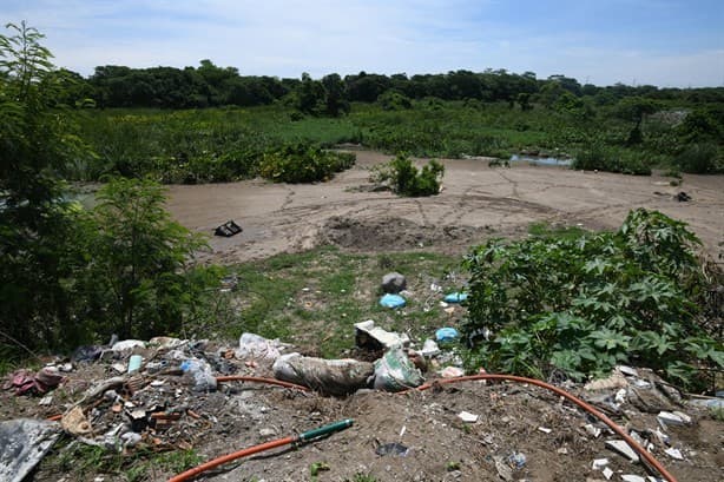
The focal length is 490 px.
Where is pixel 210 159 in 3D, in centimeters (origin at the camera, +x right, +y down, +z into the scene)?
(-458, -246, 1484)

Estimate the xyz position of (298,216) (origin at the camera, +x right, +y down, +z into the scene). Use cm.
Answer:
(-135, -53, 1051)

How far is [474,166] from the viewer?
17047 millimetres

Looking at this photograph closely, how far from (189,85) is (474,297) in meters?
44.6

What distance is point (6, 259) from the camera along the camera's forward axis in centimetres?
395

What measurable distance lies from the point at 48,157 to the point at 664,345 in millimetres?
4893

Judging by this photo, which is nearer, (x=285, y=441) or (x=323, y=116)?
(x=285, y=441)

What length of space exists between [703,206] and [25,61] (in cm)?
1258

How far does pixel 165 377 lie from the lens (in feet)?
10.2

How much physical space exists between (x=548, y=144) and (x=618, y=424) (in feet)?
70.1

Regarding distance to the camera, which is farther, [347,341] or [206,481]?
[347,341]

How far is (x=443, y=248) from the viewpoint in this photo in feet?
26.7

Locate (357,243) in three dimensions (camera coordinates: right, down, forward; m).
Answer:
(-0.07, 0.04, 8.62)

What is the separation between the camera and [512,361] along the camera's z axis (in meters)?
3.33

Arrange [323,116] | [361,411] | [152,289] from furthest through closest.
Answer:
[323,116] → [152,289] → [361,411]

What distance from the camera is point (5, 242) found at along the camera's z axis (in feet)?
12.8

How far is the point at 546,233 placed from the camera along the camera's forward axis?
8789 mm

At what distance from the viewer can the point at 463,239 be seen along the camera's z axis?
8.57 metres

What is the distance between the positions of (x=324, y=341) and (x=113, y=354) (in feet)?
6.82

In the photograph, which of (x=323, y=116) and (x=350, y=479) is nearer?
(x=350, y=479)

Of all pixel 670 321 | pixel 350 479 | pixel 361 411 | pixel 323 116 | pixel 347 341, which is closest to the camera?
pixel 350 479

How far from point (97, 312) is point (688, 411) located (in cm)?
449

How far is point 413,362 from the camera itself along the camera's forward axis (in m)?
3.83
